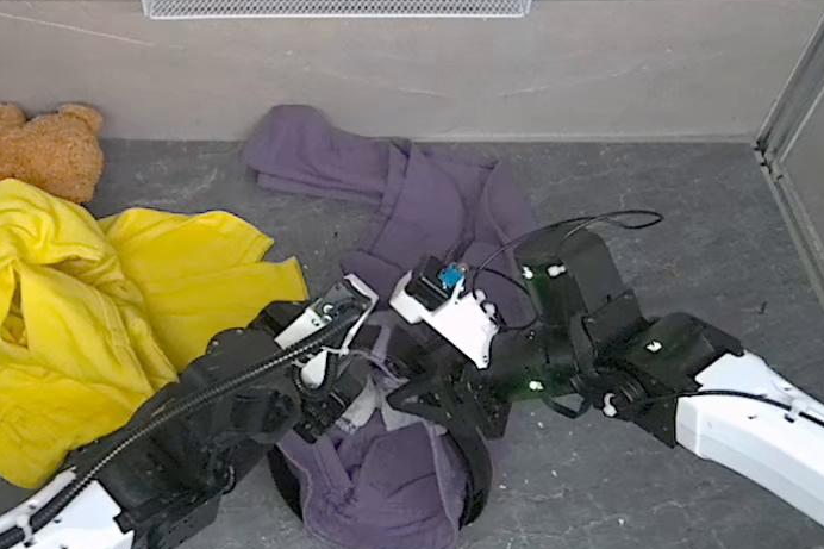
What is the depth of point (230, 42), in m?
1.139
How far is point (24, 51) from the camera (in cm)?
114.2
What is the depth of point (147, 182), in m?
1.188
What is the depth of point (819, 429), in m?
0.514
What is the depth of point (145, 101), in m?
1.212
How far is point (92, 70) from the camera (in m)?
1.172
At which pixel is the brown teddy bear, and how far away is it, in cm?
(63, 151), 108.8 cm
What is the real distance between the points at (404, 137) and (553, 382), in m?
0.580
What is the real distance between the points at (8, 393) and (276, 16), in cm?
54.9
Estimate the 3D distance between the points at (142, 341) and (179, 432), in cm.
33.8
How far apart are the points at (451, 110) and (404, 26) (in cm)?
16.6
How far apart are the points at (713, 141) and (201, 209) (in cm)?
74.0
